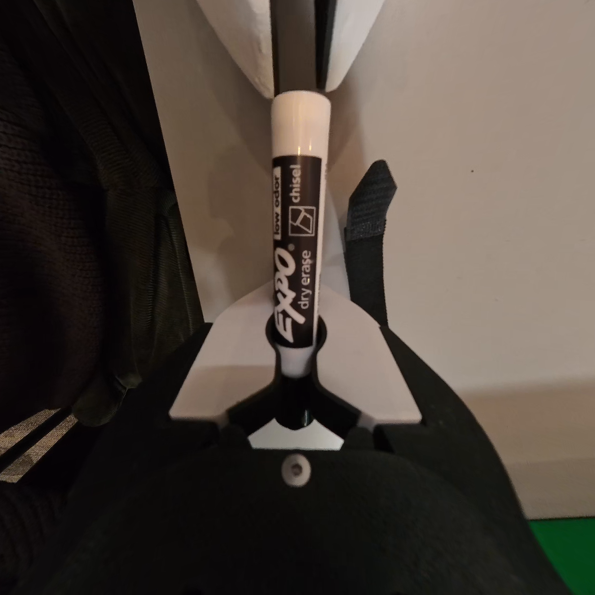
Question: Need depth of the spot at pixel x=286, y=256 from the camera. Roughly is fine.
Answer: 8 centimeters

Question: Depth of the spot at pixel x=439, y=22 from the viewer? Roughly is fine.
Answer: 12 centimeters

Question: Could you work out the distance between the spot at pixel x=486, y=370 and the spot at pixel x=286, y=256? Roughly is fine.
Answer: 18 centimeters

